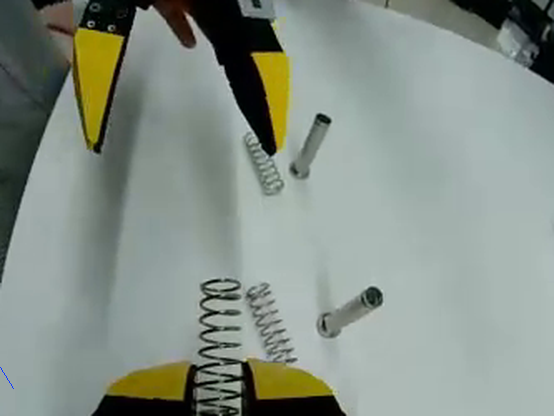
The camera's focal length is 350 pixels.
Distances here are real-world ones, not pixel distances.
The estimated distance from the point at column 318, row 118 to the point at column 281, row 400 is nineteen centimetres.
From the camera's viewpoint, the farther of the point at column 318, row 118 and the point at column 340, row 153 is the point at column 340, row 153.
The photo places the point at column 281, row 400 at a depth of eight centimetres.
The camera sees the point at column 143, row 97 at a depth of twenty-eight centimetres.
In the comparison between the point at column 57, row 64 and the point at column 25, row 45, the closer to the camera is the point at column 25, row 45.
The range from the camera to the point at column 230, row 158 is twenty-seven centimetres.
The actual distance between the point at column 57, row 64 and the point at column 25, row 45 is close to five centimetres.
